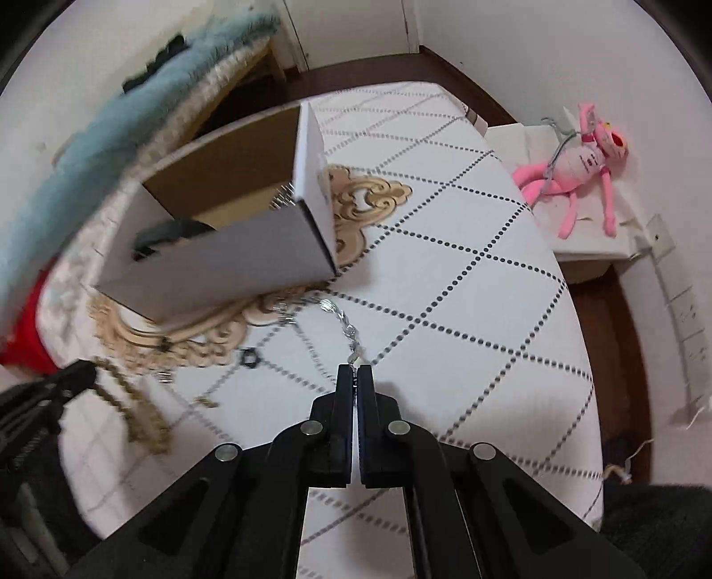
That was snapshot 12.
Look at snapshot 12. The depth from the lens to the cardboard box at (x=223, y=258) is 14 centimetres.
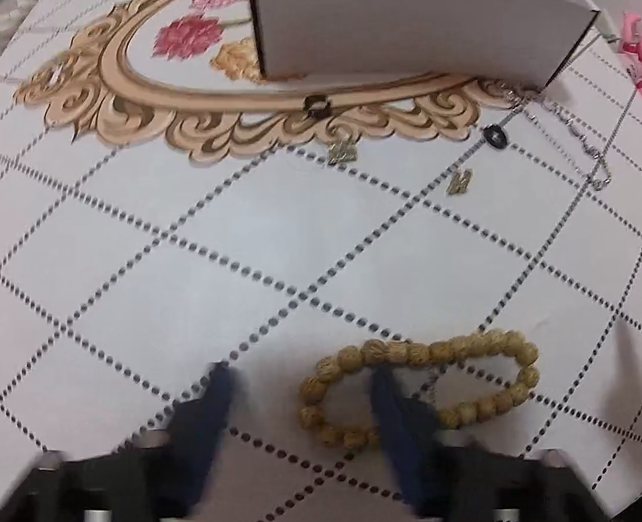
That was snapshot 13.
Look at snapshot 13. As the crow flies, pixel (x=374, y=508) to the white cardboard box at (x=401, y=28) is 20 centimetres.
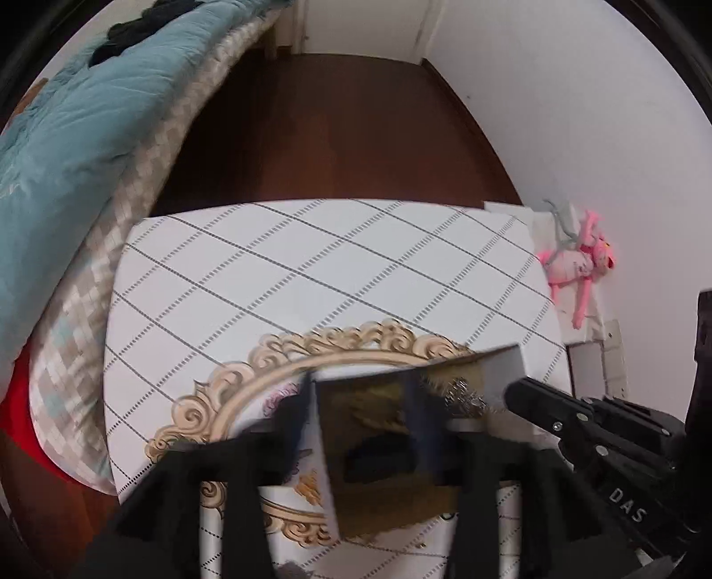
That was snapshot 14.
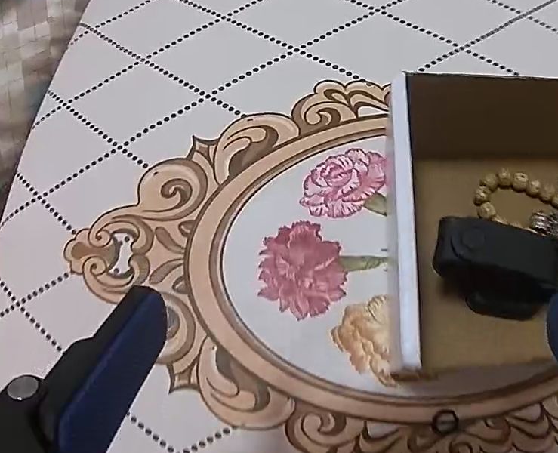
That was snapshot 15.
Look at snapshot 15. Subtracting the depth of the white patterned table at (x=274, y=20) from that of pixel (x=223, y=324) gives -6 centimetres.
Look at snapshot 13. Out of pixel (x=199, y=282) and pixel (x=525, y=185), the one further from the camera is pixel (x=525, y=185).
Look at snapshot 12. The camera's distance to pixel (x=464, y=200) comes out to 18 centimetres.
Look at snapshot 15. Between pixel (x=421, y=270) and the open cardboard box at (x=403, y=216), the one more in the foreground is the open cardboard box at (x=403, y=216).
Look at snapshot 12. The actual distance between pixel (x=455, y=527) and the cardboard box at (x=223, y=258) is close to 15 centimetres.
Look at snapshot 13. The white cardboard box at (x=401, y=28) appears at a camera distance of 14 centimetres.
